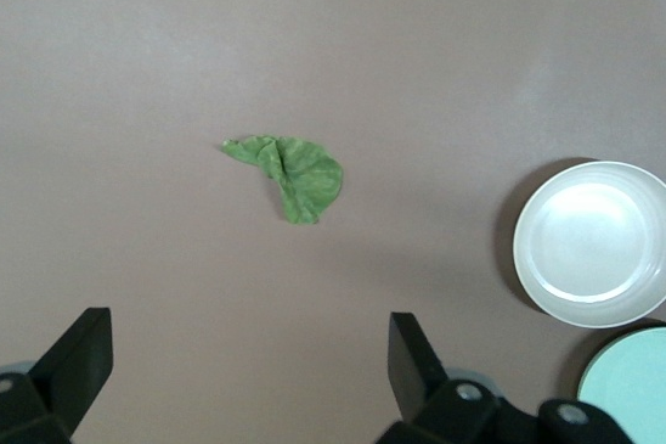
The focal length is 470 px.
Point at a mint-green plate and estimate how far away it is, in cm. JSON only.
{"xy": [628, 389], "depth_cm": 56.8}
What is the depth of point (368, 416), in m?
0.596
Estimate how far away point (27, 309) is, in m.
0.602
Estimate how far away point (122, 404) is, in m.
0.607
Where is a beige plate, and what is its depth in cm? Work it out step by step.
Position in the image: (593, 243)
Endpoints: (589, 162), (589, 327)
Size in pixels = 327 - 162 = 165 px
Actual size ≈ 19.7 cm
Distance = focal length · actual size / size in pixels = 470 · 19.7 / 165 = 56.1 cm
